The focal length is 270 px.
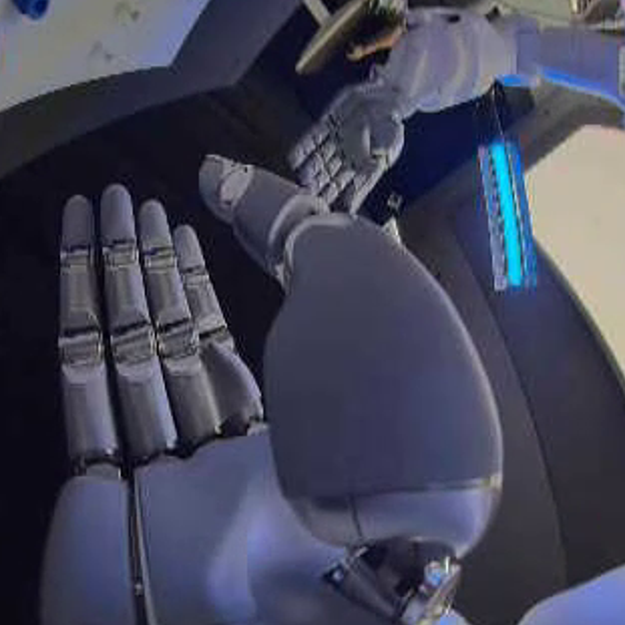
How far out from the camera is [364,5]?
1117mm

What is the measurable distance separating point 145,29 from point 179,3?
0.048 metres

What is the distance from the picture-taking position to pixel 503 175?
0.671 m

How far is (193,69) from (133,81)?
167 mm

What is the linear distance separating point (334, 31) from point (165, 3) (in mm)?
1477

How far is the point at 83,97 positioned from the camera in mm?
190

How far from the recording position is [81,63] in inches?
5.63

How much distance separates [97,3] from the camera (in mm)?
110

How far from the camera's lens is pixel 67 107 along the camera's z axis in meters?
0.176

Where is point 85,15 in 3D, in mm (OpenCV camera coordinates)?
(-174, -187, 108)

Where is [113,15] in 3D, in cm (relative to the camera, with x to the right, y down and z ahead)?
(-16.9, -21.0, 13.5)

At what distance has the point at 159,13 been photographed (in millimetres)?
185

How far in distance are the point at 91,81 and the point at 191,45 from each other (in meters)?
0.188

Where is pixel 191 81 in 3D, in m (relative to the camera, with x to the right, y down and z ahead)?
(-0.227, -0.362, 0.414)

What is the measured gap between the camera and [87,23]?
11.6cm

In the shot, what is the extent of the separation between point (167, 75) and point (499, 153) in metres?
0.882

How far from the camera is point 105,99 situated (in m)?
0.229
